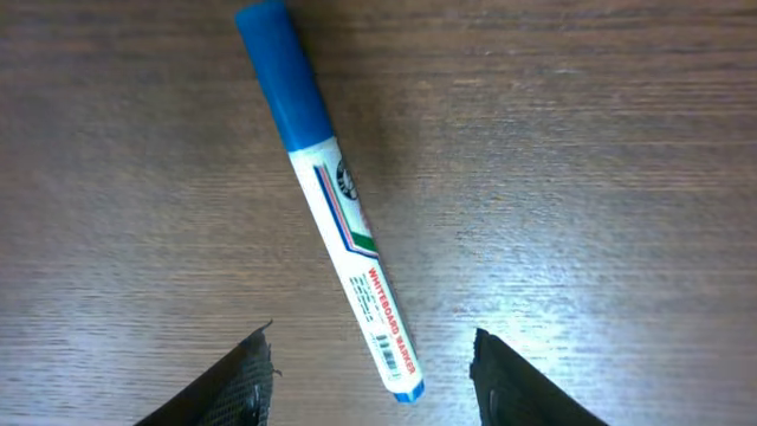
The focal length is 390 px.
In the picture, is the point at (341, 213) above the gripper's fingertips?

Yes.

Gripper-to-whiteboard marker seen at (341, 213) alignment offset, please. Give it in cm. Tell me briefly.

Just 1.1 cm left and 2.1 cm up.

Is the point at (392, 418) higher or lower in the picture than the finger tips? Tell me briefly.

In the picture, the point at (392, 418) appears lower than the finger tips.

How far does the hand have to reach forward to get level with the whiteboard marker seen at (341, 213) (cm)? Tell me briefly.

Still 3.6 cm.

